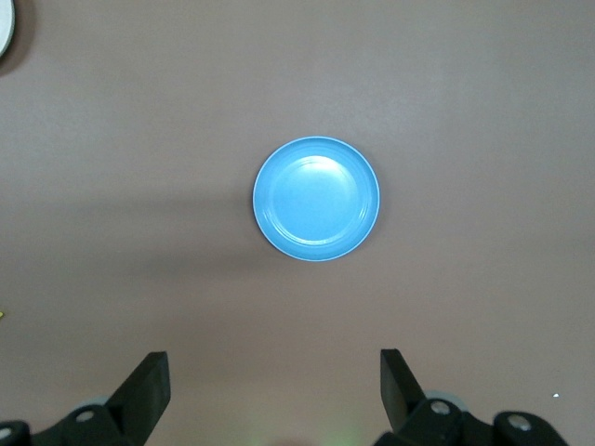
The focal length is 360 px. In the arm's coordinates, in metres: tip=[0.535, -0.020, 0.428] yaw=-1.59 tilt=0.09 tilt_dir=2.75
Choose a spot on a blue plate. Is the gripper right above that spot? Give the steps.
Blue plate: at (317, 192)
Spot straight below the gripper: (298, 208)
Error right in the image ≈ 0.029 m
Error up in the image ≈ 0.027 m
Image right, in the arm's axes = (cos(yaw), sin(yaw)) = (cos(-1.59), sin(-1.59)) = (-0.019, -1.000)
Image up, in the arm's axes = (-sin(yaw), cos(yaw)) = (1.000, -0.019)
Move = error right × image right + error up × image up = 0.029 × (-0.019, -1.000) + 0.027 × (1.000, -0.019) = (0.026, -0.030) m
Target = tip + move = (0.535, -0.020) + (0.026, -0.030) = (0.561, -0.050) m
Distance to move = √(0.026² + (-0.030)²) = 0.040 m
Lined up (within 0.02 m)? 0.040 ≥ 0.02, so no
